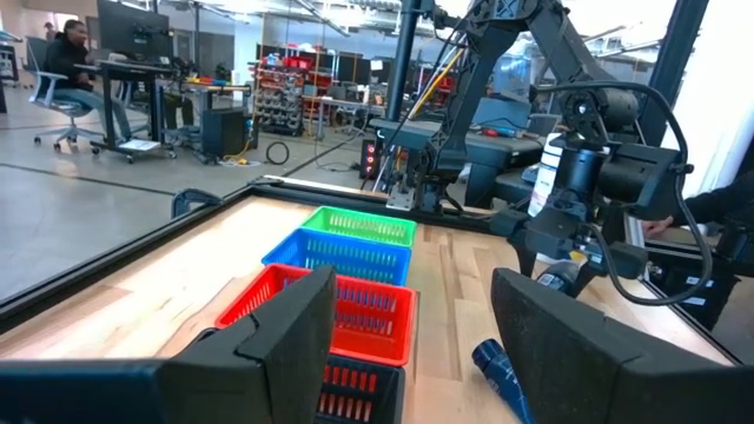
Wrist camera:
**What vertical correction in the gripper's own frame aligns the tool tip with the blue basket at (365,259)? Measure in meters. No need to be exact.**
down 0.14 meters

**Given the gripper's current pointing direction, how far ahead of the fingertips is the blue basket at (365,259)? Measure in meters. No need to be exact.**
approx. 0.29 meters

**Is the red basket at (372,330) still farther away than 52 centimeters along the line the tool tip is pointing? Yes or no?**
no

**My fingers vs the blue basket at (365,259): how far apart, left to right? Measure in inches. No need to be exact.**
left 1 inch

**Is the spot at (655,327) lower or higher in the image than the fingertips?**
lower

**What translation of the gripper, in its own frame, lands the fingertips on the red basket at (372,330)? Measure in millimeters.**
left 18 millimeters, then down 176 millimeters, then forward 214 millimeters

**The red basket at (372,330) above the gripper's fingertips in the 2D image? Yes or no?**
no

